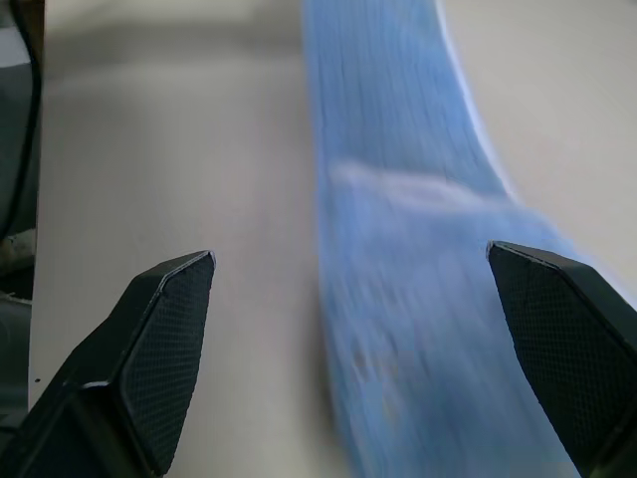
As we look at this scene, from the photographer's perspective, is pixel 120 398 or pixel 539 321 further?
pixel 539 321

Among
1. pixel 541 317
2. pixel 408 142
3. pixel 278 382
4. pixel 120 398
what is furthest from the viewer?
pixel 408 142

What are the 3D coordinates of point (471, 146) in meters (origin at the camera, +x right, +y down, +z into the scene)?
(0.091, -0.053, 0.226)

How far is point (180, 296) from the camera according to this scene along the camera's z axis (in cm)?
7.8

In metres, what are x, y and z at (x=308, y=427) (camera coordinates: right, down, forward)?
(-0.002, 0.062, 0.129)

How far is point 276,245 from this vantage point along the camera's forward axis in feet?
0.567

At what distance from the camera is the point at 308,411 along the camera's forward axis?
0.131 m

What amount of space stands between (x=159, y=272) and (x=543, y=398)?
0.264 ft

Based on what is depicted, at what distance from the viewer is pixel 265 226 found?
0.593ft

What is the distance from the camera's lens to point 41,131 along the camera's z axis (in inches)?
8.66

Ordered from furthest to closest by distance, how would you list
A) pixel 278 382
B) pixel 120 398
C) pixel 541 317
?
1. pixel 278 382
2. pixel 541 317
3. pixel 120 398

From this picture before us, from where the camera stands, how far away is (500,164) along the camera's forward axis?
0.219 meters

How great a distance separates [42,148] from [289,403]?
7.55 inches

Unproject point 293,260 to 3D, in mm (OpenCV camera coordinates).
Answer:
(-9, 9, 167)

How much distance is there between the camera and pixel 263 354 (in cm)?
14.3

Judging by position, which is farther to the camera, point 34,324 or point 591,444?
point 34,324

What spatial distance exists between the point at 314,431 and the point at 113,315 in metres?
0.087

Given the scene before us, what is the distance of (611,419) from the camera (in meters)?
0.061

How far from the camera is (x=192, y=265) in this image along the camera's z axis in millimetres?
86

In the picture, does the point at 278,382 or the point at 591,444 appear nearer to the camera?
the point at 591,444

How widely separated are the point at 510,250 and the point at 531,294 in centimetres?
1.3
